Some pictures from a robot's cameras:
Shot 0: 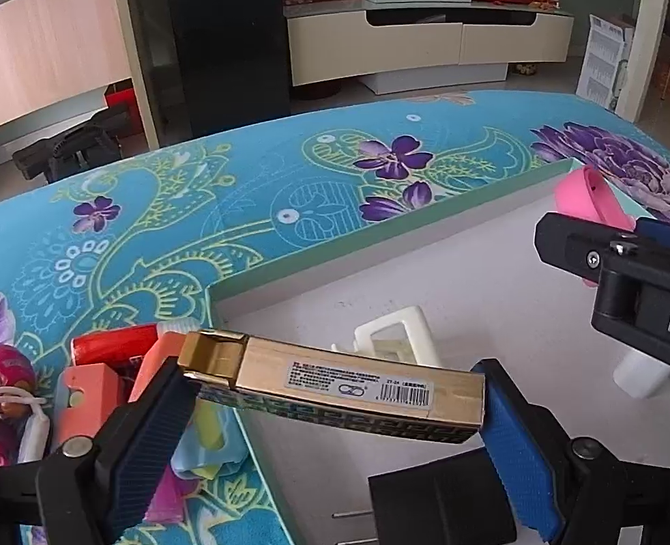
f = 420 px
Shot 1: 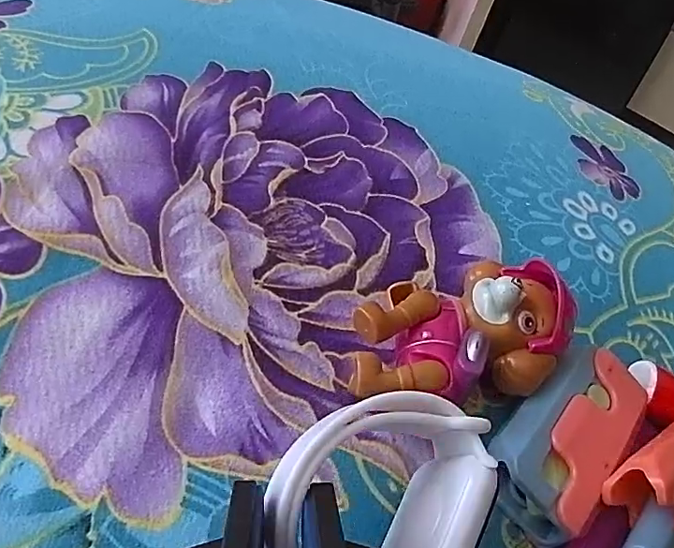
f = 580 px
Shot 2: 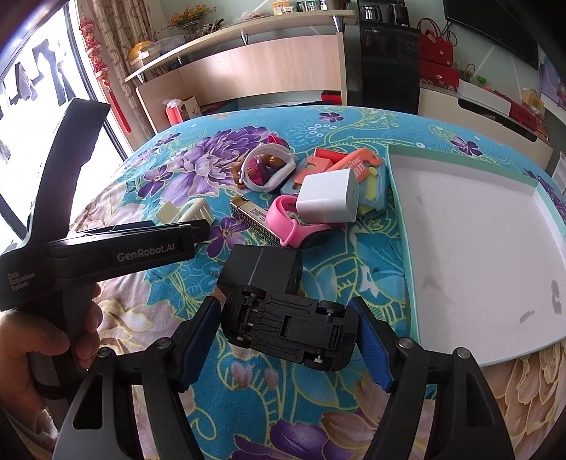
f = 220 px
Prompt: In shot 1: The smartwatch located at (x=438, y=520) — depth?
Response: Roughly 0.121 m from the viewpoint.

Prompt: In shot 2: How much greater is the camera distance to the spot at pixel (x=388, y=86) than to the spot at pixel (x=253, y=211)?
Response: Roughly 0.658 m farther from the camera.

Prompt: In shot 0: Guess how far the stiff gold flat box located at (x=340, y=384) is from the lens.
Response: That's 0.100 m.

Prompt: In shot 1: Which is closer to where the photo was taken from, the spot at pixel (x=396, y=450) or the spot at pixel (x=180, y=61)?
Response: Should be the spot at pixel (x=396, y=450).

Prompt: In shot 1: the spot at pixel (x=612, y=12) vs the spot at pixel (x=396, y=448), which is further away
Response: The spot at pixel (x=612, y=12) lies farther out.

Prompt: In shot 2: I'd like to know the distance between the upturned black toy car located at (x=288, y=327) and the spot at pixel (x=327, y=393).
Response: It's about 0.060 m.

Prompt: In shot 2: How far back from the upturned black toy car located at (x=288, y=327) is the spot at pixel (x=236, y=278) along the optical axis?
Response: Looks like 0.048 m.

